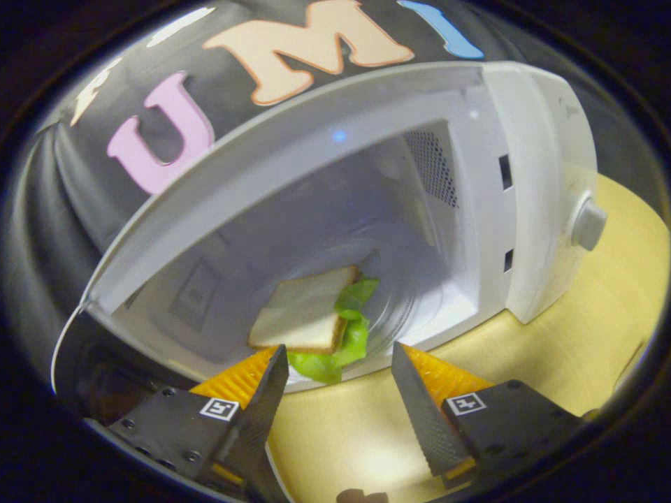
1. From the camera's point of view, is the spot at pixel (270, 124) or the spot at pixel (453, 172) farther away?
spot at pixel (453, 172)
2. By what amount is the spot at pixel (374, 222) deeper than the microwave at (517, 210)? Measure in cm. No need to be exact. Digits only.
25
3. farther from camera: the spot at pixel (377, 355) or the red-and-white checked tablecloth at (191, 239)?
No red-and-white checked tablecloth in this image
4. In this picture, how far from the camera is the spot at pixel (337, 94)? Measure in cm. No need to be exact. Digits only.
6
